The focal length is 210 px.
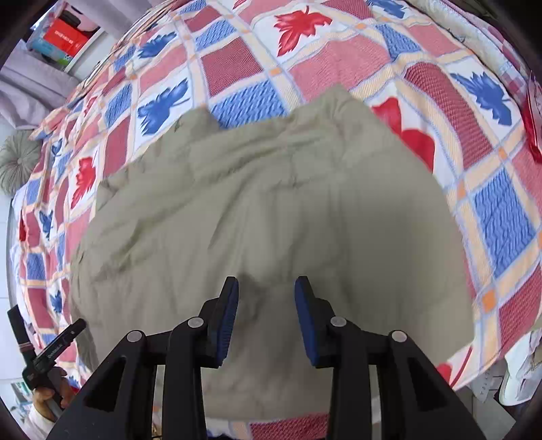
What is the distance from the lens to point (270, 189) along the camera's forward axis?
0.165 m

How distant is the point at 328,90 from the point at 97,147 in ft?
1.788

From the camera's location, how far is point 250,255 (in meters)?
0.144

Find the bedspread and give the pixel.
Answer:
[491, 210]

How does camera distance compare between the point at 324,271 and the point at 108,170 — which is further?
the point at 108,170

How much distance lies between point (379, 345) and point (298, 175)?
0.142m

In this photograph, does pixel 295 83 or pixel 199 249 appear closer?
pixel 199 249

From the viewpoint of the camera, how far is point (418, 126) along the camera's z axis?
151 millimetres

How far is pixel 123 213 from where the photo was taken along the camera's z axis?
7.11 inches

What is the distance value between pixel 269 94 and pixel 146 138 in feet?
0.753

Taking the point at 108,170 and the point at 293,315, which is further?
the point at 108,170

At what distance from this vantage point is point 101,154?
0.363 m

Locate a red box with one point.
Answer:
(66, 35)

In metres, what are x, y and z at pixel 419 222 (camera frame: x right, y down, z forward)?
(0.116, -0.007, 0.126)

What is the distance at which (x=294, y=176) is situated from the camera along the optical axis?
171mm

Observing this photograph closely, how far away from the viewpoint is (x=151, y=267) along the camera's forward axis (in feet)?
0.514

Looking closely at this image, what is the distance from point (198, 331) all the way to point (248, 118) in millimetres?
242

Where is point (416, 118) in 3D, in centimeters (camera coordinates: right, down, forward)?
(15.9, -11.9, 15.2)

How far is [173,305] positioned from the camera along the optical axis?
0.486 feet
